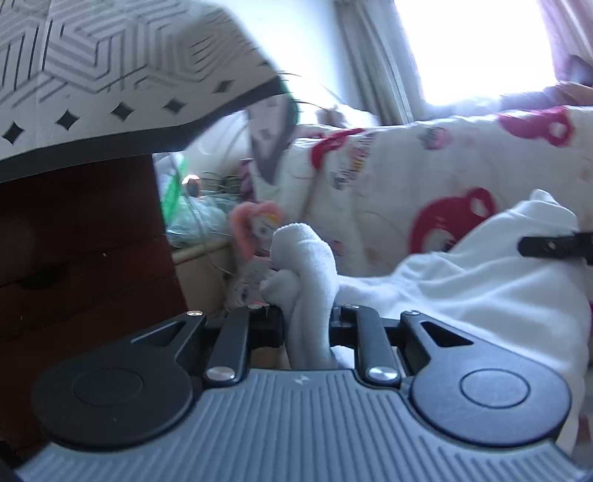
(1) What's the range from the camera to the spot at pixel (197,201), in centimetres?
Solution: About 68.8 centimetres.
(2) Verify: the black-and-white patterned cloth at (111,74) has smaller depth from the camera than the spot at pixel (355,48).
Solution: yes
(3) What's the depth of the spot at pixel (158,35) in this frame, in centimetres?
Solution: Maybe 20.9 centimetres.
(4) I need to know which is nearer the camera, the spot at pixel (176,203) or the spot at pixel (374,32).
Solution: The spot at pixel (176,203), by the look of it.
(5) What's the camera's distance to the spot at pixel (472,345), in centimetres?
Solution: 6.9 centimetres, roughly.
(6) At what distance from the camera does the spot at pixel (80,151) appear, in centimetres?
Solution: About 16.8 centimetres from the camera.
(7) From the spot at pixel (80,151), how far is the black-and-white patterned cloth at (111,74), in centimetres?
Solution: ~8.2 centimetres
